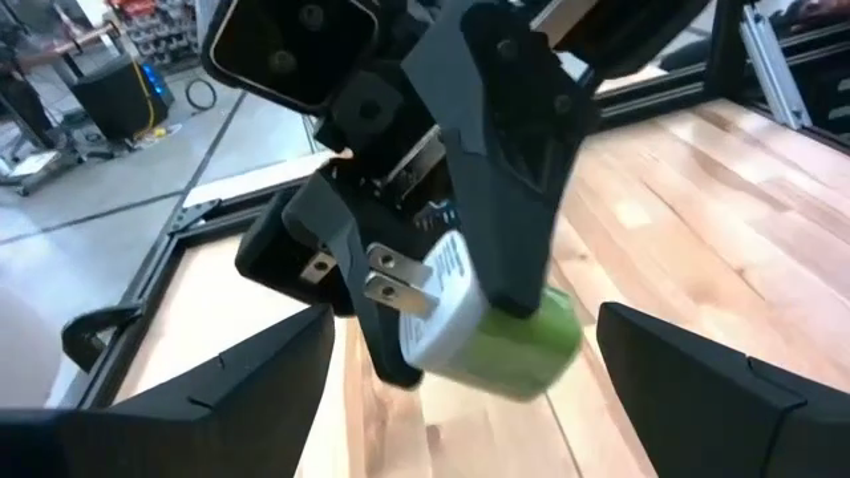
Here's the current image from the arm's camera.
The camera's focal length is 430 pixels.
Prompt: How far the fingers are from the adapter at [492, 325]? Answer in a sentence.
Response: The separation between the fingertips and the adapter at [492, 325] measures 2.2 cm.

